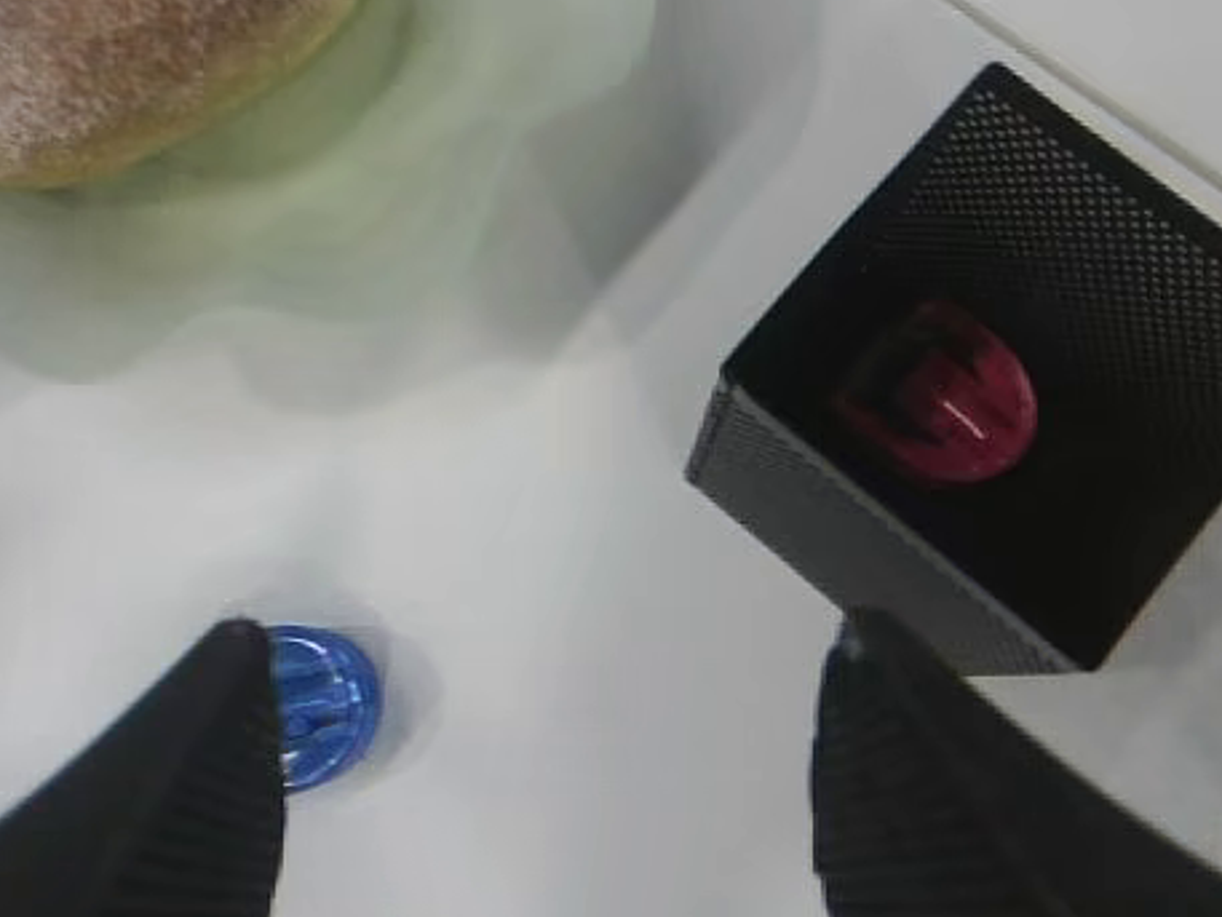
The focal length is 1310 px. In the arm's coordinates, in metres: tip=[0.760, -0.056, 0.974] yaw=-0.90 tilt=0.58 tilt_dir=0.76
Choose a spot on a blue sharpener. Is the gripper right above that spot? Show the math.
Blue sharpener: at (324, 704)
Spot straight below the gripper: (571, 606)
Gap right in the picture ~ -0.055 m
Gap up in the picture ~ -0.021 m
Picture right, in the arm's axes = (cos(yaw), sin(yaw)) = (cos(-0.90), sin(-0.90)) = (0.622, -0.783)
Picture up, in the arm's axes = (-sin(yaw), cos(yaw)) = (0.783, 0.622)
Move = gap right * picture right + gap up * picture up = -0.055 * (0.622, -0.783) + (-0.021) * (0.783, 0.622) = (-0.051, 0.030) m
Target = tip + move = (0.760, -0.056) + (-0.051, 0.030) = (0.709, -0.026) m
Length of the move = sqrt((-0.051)**2 + 0.030**2) = 0.059 m
Lined up (within 0.02 m)? 0.059 >= 0.02, so no
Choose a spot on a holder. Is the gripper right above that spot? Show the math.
Holder: at (1156, 295)
Spot straight below the gripper: (571, 606)
Gap right in the picture ~ 0.104 m
Gap up in the picture ~ 0.055 m
Picture right, in the arm's axes = (cos(yaw), sin(yaw)) = (cos(-0.90), sin(-0.90)) = (0.622, -0.783)
Picture up, in the arm's axes = (-sin(yaw), cos(yaw)) = (0.783, 0.622)
Move = gap right * picture right + gap up * picture up = 0.104 * (0.622, -0.783) + 0.055 * (0.783, 0.622) = (0.108, -0.047) m
Target = tip + move = (0.760, -0.056) + (0.108, -0.047) = (0.868, -0.103) m
Length of the move = sqrt(0.108**2 + (-0.047)**2) = 0.118 m
Lined up (within 0.02 m)? 0.118 >= 0.02, so no
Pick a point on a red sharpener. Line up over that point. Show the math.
Red sharpener: at (939, 388)
Spot straight below the gripper: (571, 606)
Gap right in the picture ~ 0.083 m
Gap up in the picture ~ 0.048 m
Picture right, in the arm's axes = (cos(yaw), sin(yaw)) = (cos(-0.90), sin(-0.90)) = (0.622, -0.783)
Picture up, in the arm's axes = (-sin(yaw), cos(yaw)) = (0.783, 0.622)
Move = gap right * picture right + gap up * picture up = 0.083 * (0.622, -0.783) + 0.048 * (0.783, 0.622) = (0.089, -0.035) m
Target = tip + move = (0.760, -0.056) + (0.089, -0.035) = (0.849, -0.091) m
Length of the move = sqrt(0.089**2 + (-0.035)**2) = 0.096 m
Lined up before moving (within 0.02 m)? 0.096 >= 0.02, so no
